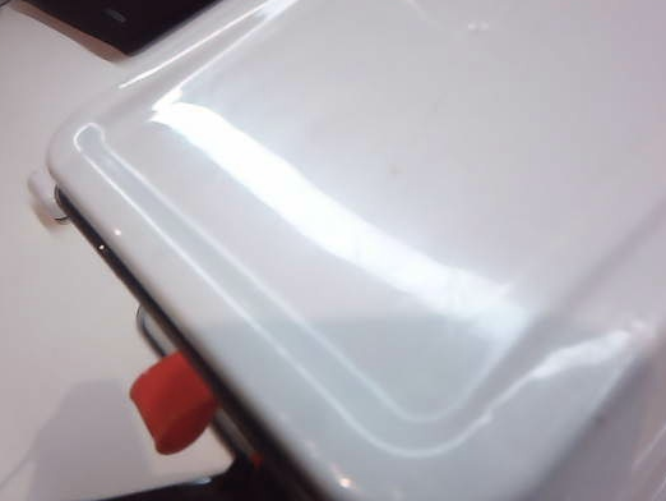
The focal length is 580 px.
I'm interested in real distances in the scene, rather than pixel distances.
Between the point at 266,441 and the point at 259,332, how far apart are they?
0.014 meters

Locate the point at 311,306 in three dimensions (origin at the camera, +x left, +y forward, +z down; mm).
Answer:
(3, 81, 8)

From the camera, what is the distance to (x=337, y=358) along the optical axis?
74mm

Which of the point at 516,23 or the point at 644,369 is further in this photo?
the point at 516,23

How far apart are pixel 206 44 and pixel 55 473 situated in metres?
0.211

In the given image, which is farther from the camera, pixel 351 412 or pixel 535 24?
pixel 535 24

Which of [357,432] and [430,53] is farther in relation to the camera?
[430,53]

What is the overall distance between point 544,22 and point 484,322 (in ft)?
0.237

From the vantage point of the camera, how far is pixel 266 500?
85mm

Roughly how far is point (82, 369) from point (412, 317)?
0.872 feet

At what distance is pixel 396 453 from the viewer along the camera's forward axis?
6.4 cm

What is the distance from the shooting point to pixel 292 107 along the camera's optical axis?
119 millimetres

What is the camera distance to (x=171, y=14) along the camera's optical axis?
21.02 inches

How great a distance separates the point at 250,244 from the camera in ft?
0.309

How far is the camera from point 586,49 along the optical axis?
4.19 inches

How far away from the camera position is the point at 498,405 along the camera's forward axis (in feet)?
0.212

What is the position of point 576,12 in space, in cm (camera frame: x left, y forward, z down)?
(-4.7, 11.5, -4.6)

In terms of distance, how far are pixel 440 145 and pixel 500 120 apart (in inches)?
0.42

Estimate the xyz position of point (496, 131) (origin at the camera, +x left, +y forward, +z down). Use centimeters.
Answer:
(-2.7, 9.8, -2.0)

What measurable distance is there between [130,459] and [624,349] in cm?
23.8

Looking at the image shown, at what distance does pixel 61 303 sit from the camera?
1.092 ft
